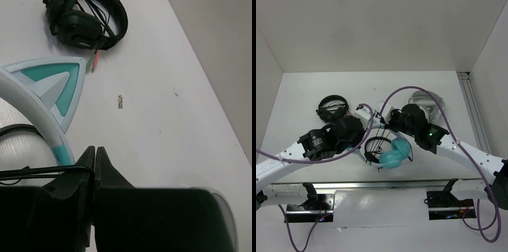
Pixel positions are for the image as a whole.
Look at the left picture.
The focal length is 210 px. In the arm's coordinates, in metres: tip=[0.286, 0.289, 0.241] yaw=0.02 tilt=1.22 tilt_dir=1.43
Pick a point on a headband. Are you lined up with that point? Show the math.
Headband: at (11, 84)
Going straight down, the gripper lands at: (46, 174)
Offset right in the image ≈ -0.060 m
Offset up in the image ≈ 0.026 m
Image right, in the arm's axes = (cos(yaw), sin(yaw)) = (cos(0.02), sin(0.02)) = (1.000, 0.020)
Image up, in the arm's axes = (-sin(yaw), cos(yaw)) = (-0.020, 1.000)
Move = offset right * image right + offset up * image up = -0.060 * (1.000, 0.020) + 0.026 * (-0.020, 1.000) = (-0.061, 0.025) m
New position = tip + move = (0.286, 0.289) + (-0.061, 0.025) = (0.225, 0.314) m
Length of the move = sqrt((-0.061)^2 + 0.025^2) = 0.066 m
Lined up (within 0.02 m)? 0.066 >= 0.02, so no
